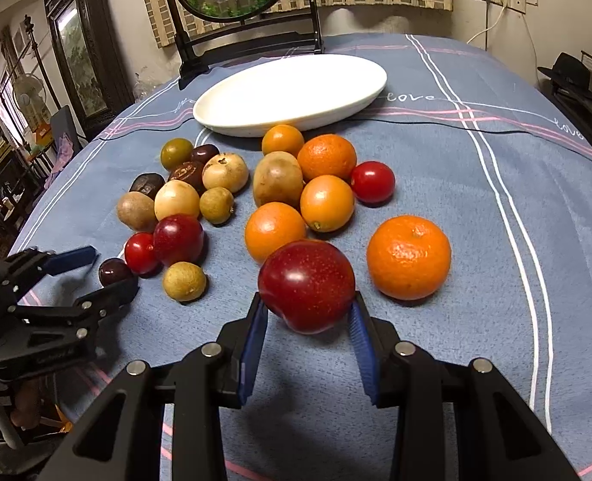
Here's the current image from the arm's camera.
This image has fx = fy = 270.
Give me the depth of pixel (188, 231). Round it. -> 16 centimeters
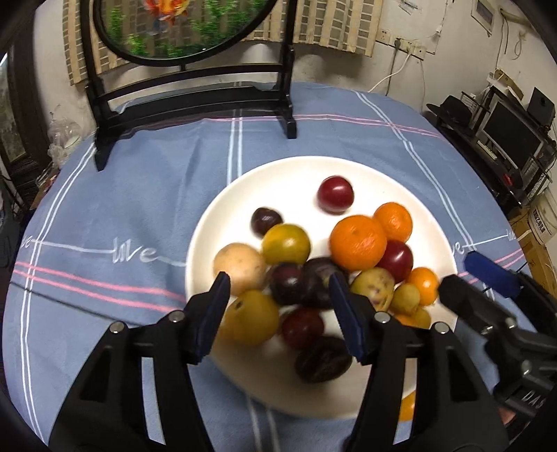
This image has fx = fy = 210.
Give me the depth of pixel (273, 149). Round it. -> 31 centimeters
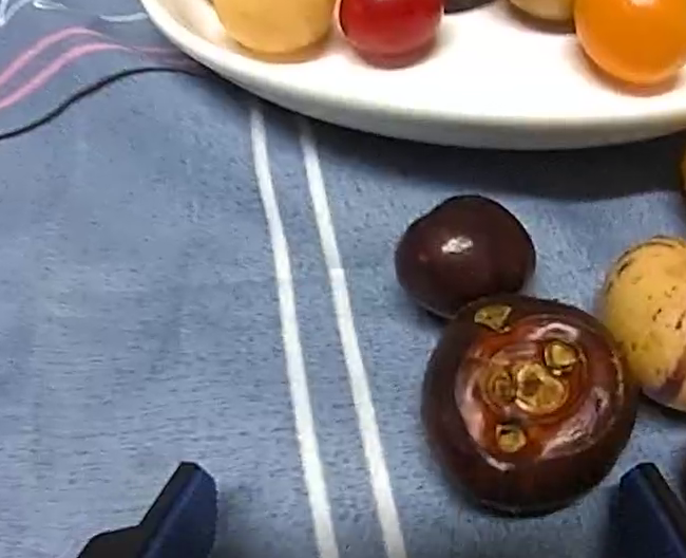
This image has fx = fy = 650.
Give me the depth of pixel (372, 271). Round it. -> 16 centimeters
